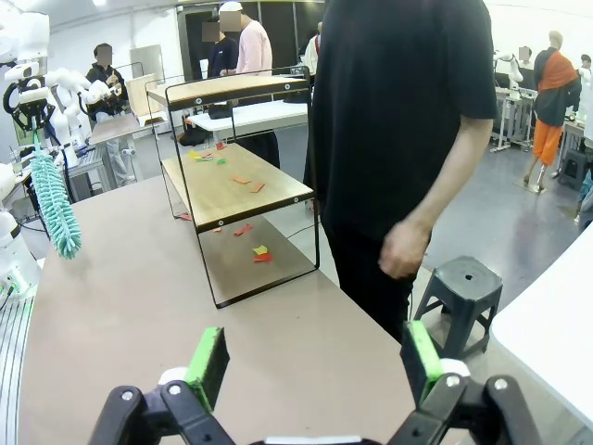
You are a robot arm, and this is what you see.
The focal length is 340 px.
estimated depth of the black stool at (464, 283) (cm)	120
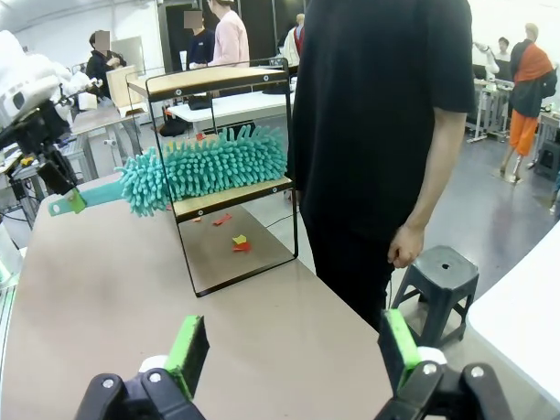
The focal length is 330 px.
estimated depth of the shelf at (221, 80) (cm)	42
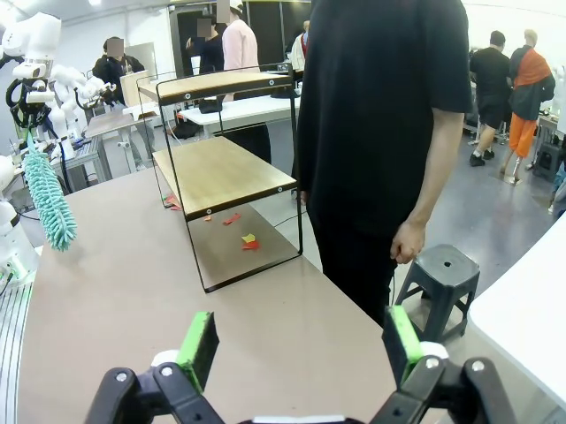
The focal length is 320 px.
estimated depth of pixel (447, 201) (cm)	241
